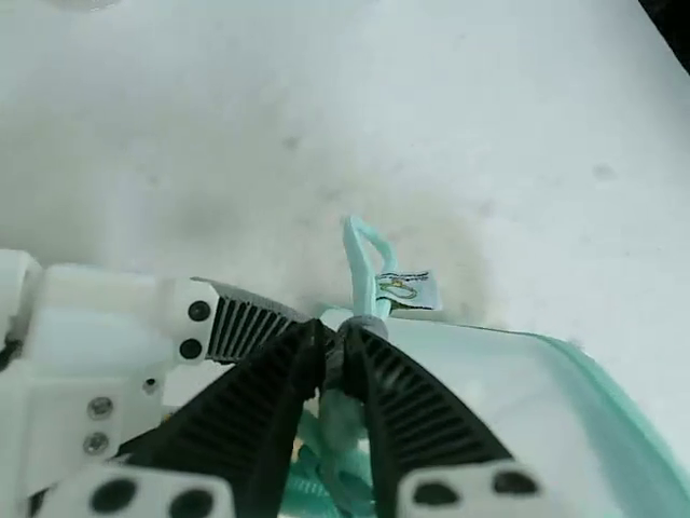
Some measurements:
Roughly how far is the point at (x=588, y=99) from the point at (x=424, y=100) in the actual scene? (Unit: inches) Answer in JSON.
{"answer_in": 5.0}
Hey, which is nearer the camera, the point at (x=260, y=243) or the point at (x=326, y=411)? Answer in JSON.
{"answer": "point at (x=326, y=411)"}
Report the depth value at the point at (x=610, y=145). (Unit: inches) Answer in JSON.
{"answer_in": 14.4}
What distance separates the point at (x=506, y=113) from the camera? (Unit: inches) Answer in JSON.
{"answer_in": 14.1}
